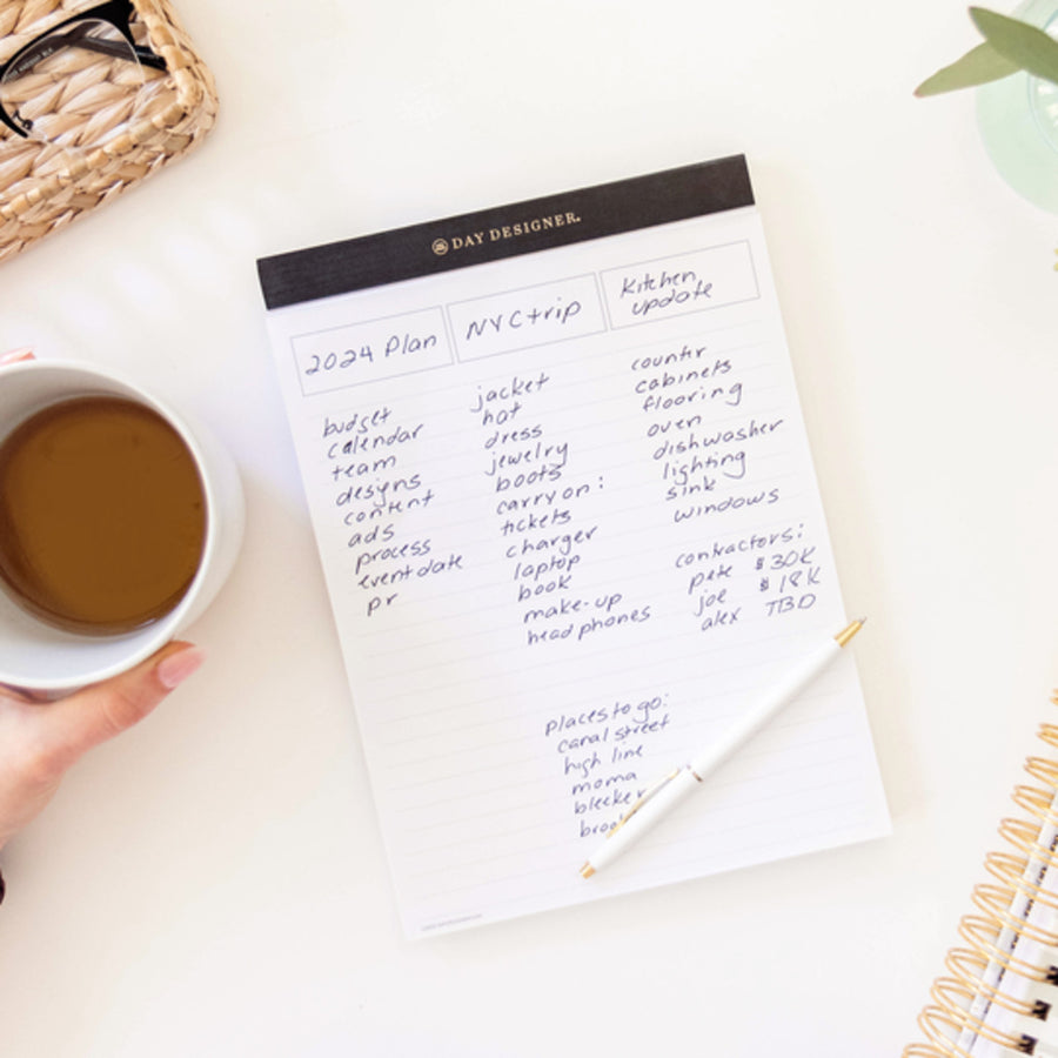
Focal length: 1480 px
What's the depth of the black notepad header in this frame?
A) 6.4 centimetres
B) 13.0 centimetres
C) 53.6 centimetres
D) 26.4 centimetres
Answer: C) 53.6 centimetres
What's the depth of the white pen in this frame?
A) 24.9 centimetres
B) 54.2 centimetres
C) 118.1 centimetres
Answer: B) 54.2 centimetres
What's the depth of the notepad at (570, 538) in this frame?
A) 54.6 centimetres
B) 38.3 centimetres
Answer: A) 54.6 centimetres
